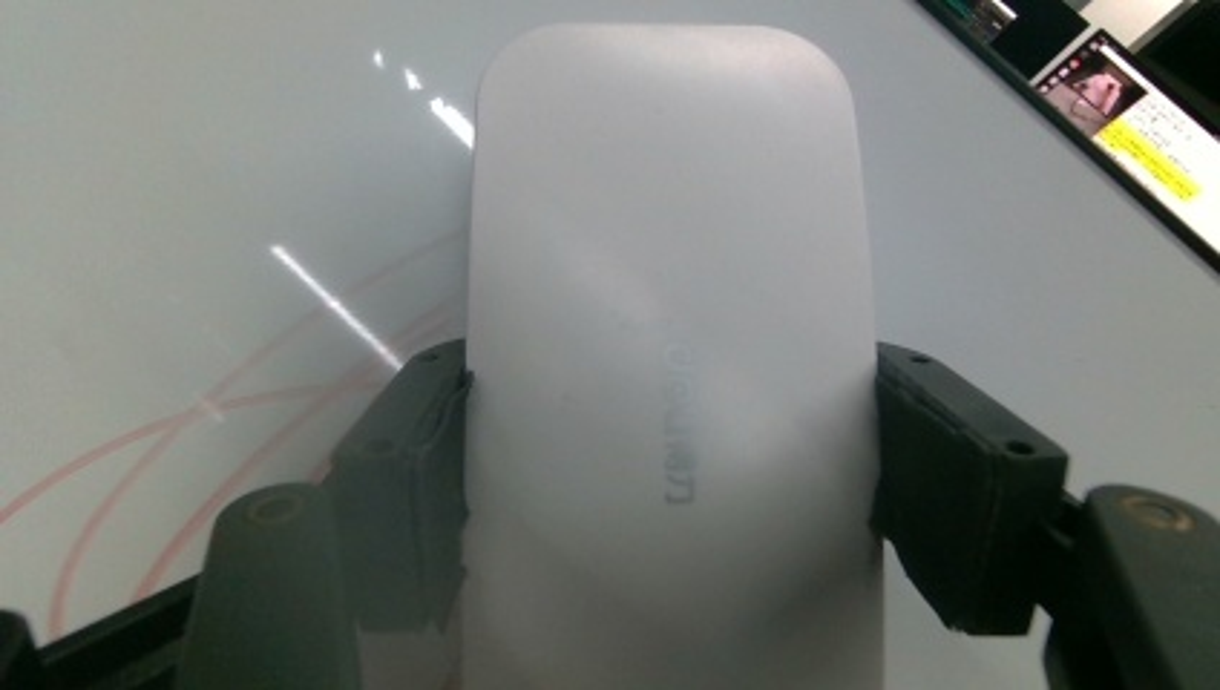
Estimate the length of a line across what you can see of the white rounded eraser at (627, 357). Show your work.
Actual size ≈ 5.7 cm
Opposite edges: (470, 357), (873, 357)
Size in the image = 873 - 470 = 403 px
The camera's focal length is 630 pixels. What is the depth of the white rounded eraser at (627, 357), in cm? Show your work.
Distance = focal length * actual size / size in the image = 630 * 5.7 / 403 = 8.9 cm
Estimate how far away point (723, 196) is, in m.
0.092
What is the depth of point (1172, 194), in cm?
126.2
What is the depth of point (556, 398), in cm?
8.7
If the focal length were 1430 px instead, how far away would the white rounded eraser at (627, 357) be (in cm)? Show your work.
Distance = focal length * actual size / size in the image = 1430 * 5.7 / 403 = 20.2 cm
